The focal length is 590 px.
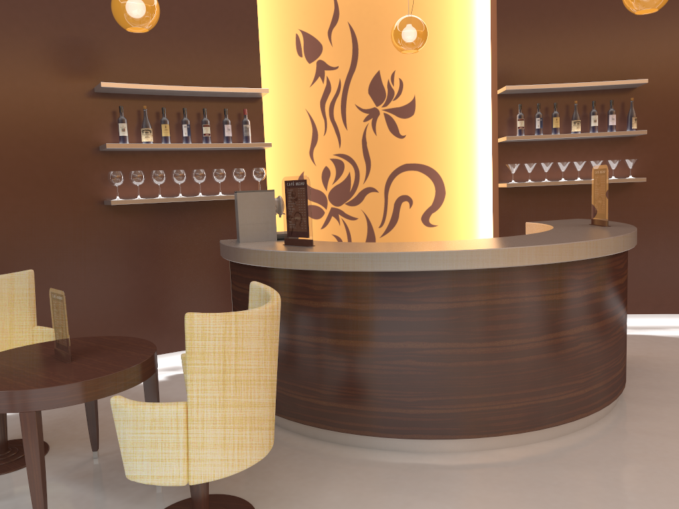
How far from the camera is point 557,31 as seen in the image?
17.9 ft

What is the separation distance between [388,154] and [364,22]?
1347 millimetres

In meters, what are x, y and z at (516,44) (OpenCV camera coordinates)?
(1.65, -1.96, 5.46)

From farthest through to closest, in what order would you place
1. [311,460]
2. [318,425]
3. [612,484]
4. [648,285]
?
[648,285] → [318,425] → [311,460] → [612,484]

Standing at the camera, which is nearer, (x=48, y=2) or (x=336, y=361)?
(x=336, y=361)

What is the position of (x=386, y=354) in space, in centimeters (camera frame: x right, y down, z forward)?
(25, 53, 310)

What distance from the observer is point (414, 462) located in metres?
3.05

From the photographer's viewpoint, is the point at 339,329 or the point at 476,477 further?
the point at 339,329

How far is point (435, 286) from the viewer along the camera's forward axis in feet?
9.91

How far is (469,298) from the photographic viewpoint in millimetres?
3024

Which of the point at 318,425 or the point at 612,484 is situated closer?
the point at 612,484

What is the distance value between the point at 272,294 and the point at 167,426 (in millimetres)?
694

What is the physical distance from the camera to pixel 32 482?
2.42 metres

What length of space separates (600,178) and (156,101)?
11.3 feet

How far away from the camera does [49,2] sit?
170 inches

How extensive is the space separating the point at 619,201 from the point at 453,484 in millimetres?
3830

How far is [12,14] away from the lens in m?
4.17

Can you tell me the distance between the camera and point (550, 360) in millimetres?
3162

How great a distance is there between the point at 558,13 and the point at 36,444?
17.6 feet

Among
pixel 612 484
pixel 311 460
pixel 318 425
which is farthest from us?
pixel 318 425

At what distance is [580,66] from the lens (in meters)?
5.47

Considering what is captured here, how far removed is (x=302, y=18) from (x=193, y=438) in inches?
189

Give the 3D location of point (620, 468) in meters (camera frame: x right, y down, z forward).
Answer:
(1.39, 1.06, 2.90)
